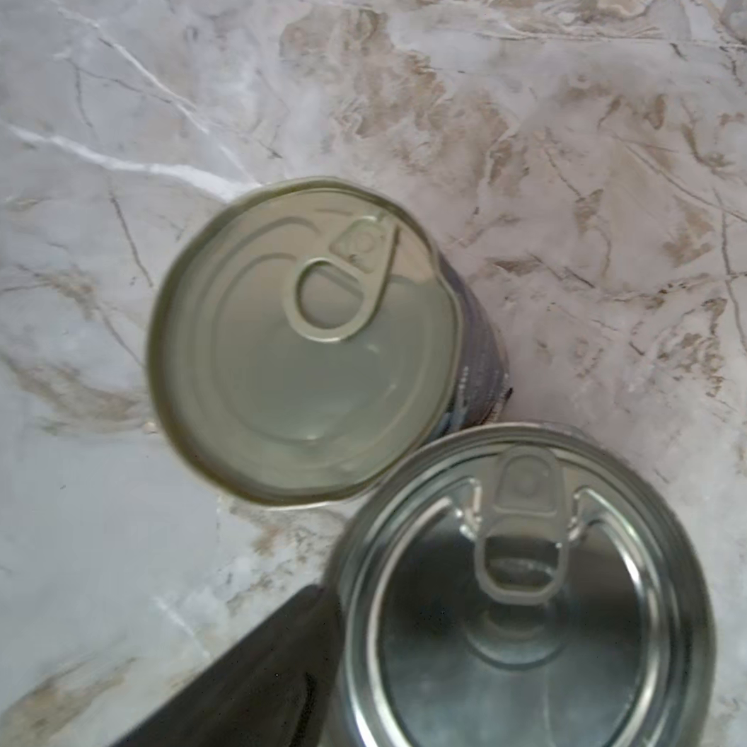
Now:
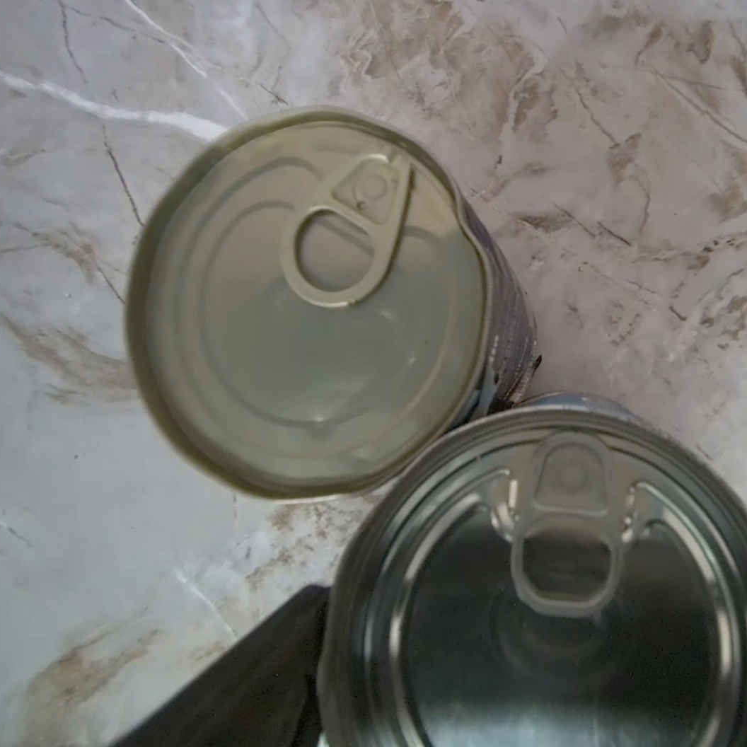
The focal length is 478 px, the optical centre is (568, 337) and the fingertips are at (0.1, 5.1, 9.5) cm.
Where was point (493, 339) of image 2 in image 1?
[463, 369]
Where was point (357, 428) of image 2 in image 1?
[344, 445]
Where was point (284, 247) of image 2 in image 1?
[287, 291]
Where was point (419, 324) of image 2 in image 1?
[400, 356]
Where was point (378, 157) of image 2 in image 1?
[368, 218]
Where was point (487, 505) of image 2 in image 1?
[455, 509]
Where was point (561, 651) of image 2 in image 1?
[516, 638]
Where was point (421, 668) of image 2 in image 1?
[395, 654]
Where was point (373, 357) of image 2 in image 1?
[360, 384]
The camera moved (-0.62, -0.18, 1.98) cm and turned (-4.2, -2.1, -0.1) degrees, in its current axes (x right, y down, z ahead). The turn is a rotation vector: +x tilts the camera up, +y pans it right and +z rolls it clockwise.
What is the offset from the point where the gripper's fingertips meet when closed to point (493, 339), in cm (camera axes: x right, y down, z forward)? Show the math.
Same point in image 1: (463, 369)
Lens distortion: small
Corrected for the turn = (463, 369) rotated by (4.2, 2.1, 0.1) degrees = (481, 334)
Shift in x = 481 - 493 = -12 px
Pixels from centre = 481 - 568 = -87 px
Depth = (focal length * move right - pixels from centre * move ahead) / shift = (478 * (-0.62) - (-87) * 1.98) / (-12) = (-296.36 - (-172.26)) / (-12) = -124.1 / (-12) = 10.3 cm
Right of the camera = (x - centre x) * depth / focal length = (493 - 568) * 10.3 / 478 = -1.6 cm
Down from the camera = (y - centre y) * depth / focal length = (339 - 337) * 10.3 / 478 = 0.0 cm
From the fingertips = (right, down, depth) - fingertips = (-1.6, 0.0, 10.3) - (0.1, 5.1, 9.5) = (-1.7, -5.1, 0.8) cm
Is that point where the fingertips would close? no
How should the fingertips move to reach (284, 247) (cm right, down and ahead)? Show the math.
Same point in image 1: (287, 291)
Lens distortion: small
Corrected for the turn = (287, 291) rotated by (4.2, 2.1, 0.1) degrees = (308, 256)
Shift in x = 308 - 284 = 24 px
Pixels from centre = 308 - 568 = -260 px
Depth = (focal length * move right - pixels from centre * move ahead) / shift = (478 * (-0.62) - (-260) * 1.98) / 24 = (-296.36 - (-514.8)) / 24 = 218.44 / 24 = 9.1 cm
Right of the camera = (x - centre x) * depth / focal length = (284 - 568) * 9.1 / 478 = -5.4 cm
Down from the camera = (y - centre y) * depth / focal length = (247 - 337) * 9.1 / 478 = -1.7 cm
From the fingertips = (right, down, depth) - fingertips = (-5.4, -1.7, 9.1) - (0.1, 5.1, 9.5) = (-5.5, -6.8, -0.4) cm
Is that point where the fingertips would close? no
